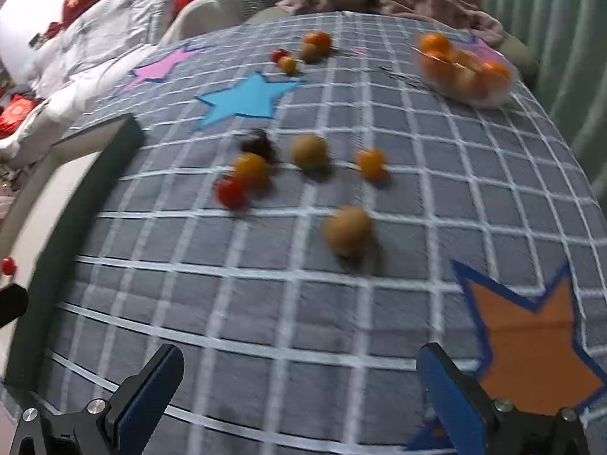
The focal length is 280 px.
How far is the tan round fruit at x=350, y=229 located from the dark round fruit at x=256, y=143 in centimeters? A rough figure will do.

10

Would you say the tan round fruit at x=350, y=229 is wider than 5.4 centimeters? Write 1 for yes and 0 for no.

0

So how far away from us is the tan round fruit at x=350, y=229 in this picture in centimeters? A rough figure will do.

14

